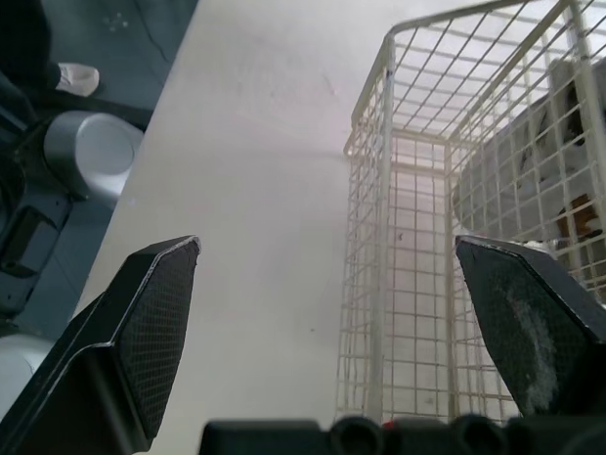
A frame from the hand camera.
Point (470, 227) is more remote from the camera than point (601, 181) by 9.8 cm.
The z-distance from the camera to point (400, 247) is 25.6 cm.
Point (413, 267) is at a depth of 25.3 cm.
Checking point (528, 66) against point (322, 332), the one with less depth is point (528, 66).
